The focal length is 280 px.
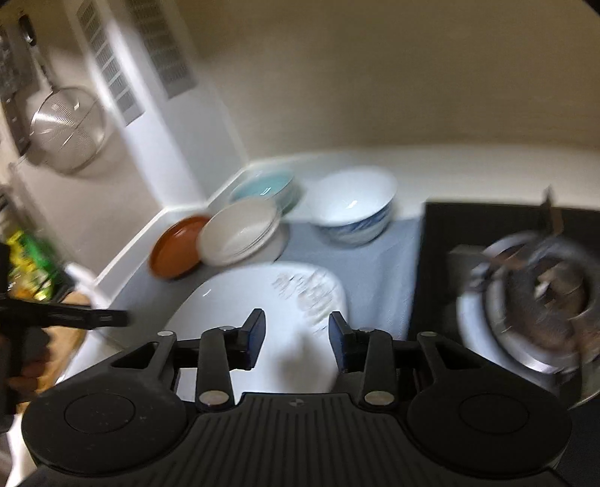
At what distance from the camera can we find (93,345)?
14.33 inches

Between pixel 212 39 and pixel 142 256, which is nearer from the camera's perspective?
pixel 212 39

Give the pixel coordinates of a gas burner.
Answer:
(533, 296)

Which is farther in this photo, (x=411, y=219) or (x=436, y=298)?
(x=411, y=219)

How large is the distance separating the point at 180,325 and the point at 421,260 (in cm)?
27.3

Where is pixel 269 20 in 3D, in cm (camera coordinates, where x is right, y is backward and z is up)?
(-3.7, -30.8, 34.8)

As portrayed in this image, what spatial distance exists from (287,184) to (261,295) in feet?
0.68

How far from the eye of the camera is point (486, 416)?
0.04 metres

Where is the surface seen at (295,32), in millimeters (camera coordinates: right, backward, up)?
(2, -312, 322)

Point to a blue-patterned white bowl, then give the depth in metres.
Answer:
(354,204), 0.361 metres

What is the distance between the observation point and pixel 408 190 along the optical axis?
1.117 ft

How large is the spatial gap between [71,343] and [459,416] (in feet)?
1.85

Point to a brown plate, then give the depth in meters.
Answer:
[174,247], 0.477 meters

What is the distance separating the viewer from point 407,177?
35.9 centimetres

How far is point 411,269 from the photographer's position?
10.04 inches

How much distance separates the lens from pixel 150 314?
365mm

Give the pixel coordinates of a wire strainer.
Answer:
(66, 131)

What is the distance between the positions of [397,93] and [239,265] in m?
0.32

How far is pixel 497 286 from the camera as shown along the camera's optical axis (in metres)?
0.19

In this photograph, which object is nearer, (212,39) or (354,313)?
(354,313)

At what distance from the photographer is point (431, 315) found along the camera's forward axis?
0.706ft

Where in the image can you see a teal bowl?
[264,187]

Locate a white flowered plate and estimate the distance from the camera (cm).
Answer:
(263, 300), 29.8 cm
